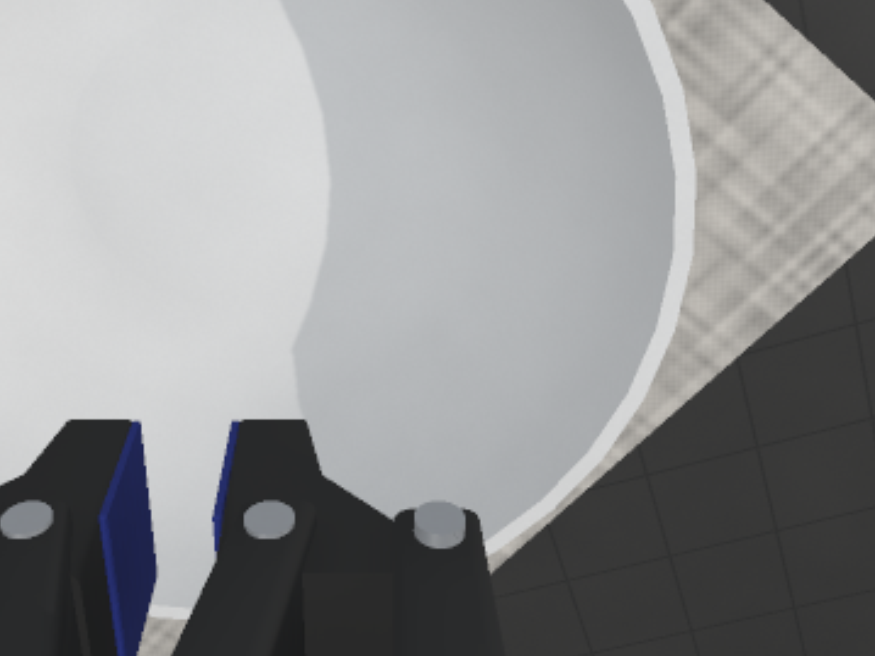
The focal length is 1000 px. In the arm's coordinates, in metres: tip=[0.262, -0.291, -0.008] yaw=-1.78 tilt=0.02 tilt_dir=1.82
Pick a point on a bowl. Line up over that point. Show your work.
Bowl: at (198, 128)
Spot straight below the gripper: (272, 196)
Offset right in the picture ≈ -0.014 m
Offset up in the picture ≈ 0.013 m
Picture right, in the arm's axes = (cos(yaw), sin(yaw)) = (cos(-1.78), sin(-1.78)) = (-0.208, -0.978)
Picture up, in the arm's axes = (-sin(yaw), cos(yaw)) = (0.978, -0.208)
Move = offset right × picture right + offset up × picture up = -0.014 × (-0.208, -0.978) + 0.013 × (0.978, -0.208) = (0.016, 0.011) m
Goal = tip + move = (0.262, -0.291) + (0.016, 0.011) = (0.278, -0.280) m
Length of the move = √(0.016² + 0.011²) = 0.019 m
Lined up before moving (within 0.02 m)? 0.019 < 0.02, so yes
